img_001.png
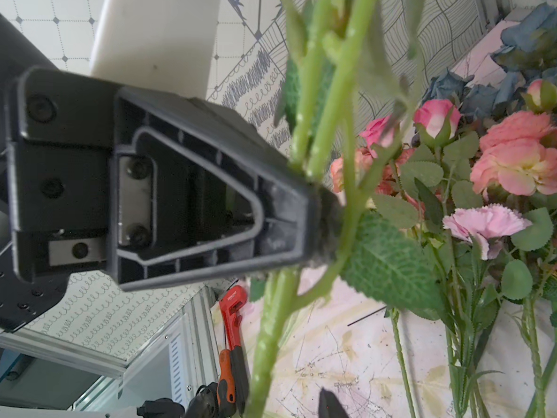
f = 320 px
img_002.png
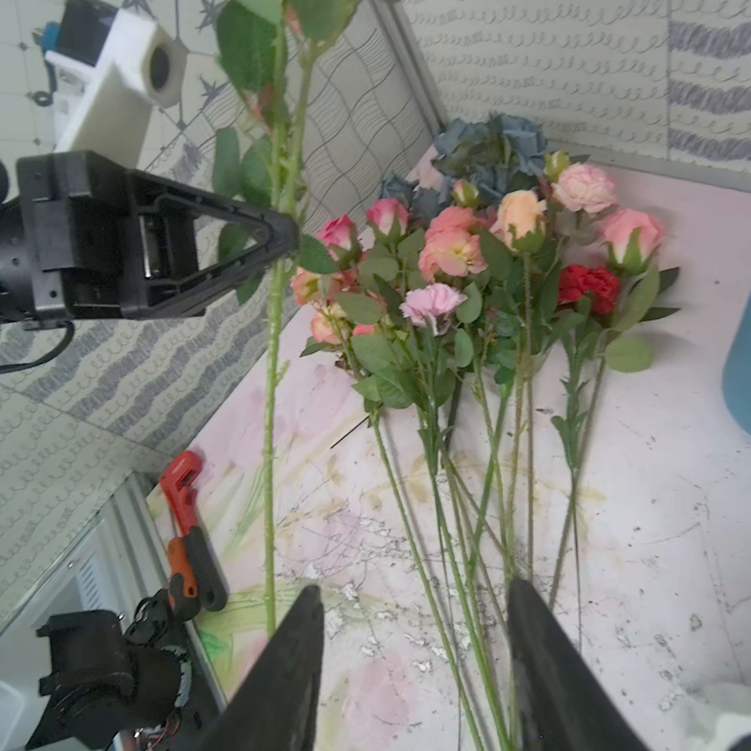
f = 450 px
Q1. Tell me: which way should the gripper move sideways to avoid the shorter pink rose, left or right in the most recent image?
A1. Left.

